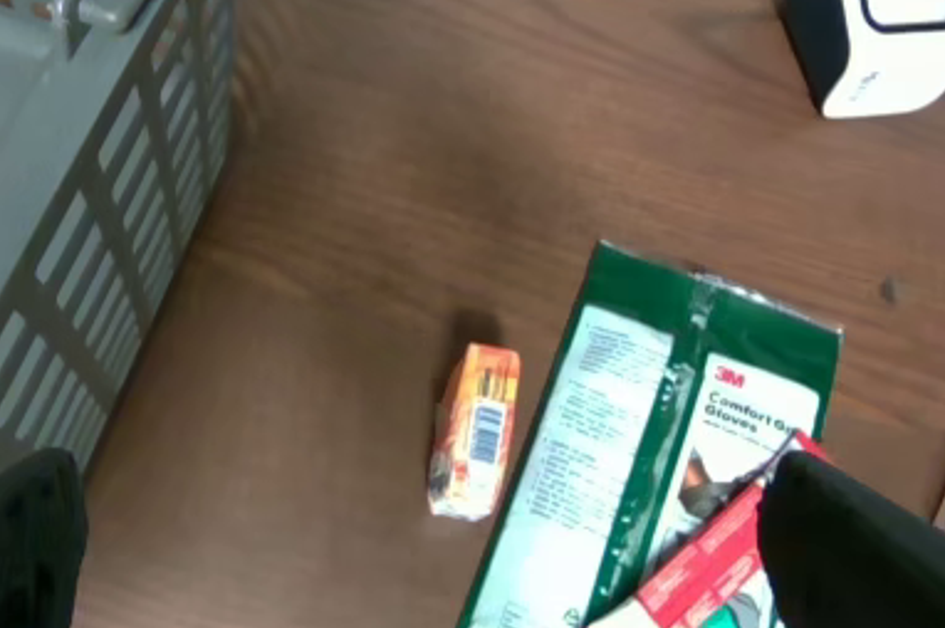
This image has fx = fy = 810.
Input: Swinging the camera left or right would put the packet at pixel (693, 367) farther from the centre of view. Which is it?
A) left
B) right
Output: A)
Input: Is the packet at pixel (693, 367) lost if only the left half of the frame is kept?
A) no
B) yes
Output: B)
